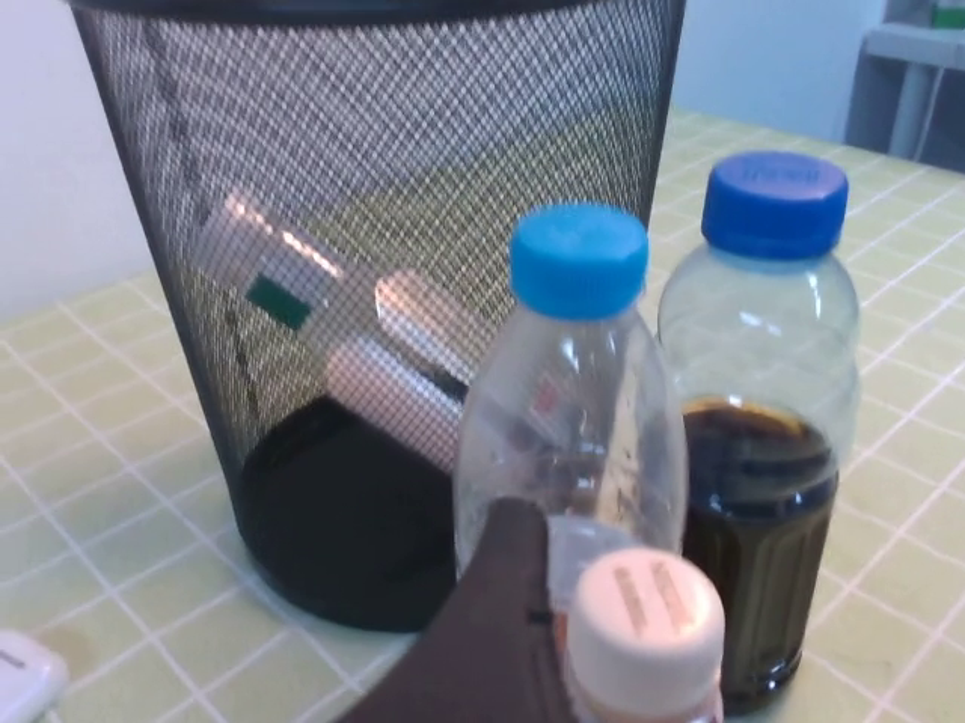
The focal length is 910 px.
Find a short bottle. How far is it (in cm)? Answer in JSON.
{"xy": [644, 628], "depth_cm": 18.6}
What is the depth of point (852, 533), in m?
0.438
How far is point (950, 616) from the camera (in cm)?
39.4
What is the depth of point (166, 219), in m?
0.315
